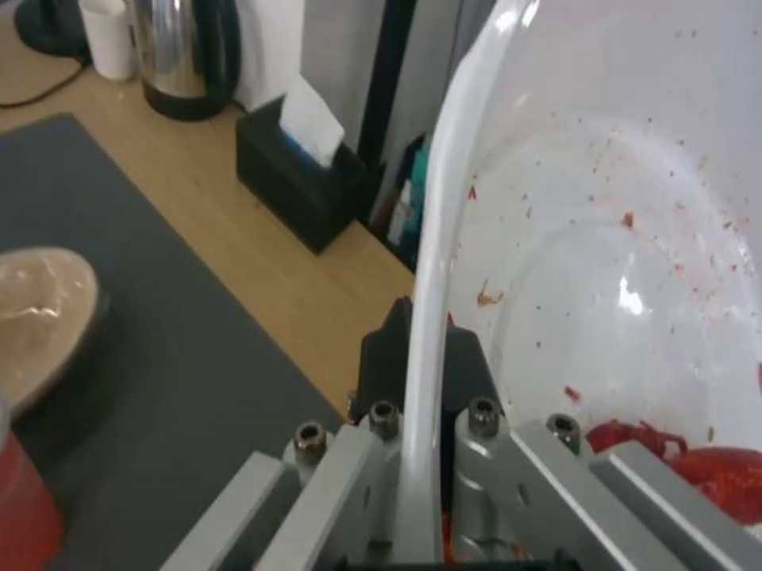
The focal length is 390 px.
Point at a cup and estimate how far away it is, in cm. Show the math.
Position in the image: (107, 40)
Endpoints: (88, 42), (129, 36)
Size in pixels = √((129 − 88)² + (42 − 36)²) = 41 px
Real size ≈ 7.4 cm
Distance from the camera = focal length × real size / size in pixels = 390 × 7.4 / 41 = 70.4 cm
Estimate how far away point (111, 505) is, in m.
0.419
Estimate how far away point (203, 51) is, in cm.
70.0
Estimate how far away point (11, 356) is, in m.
0.436
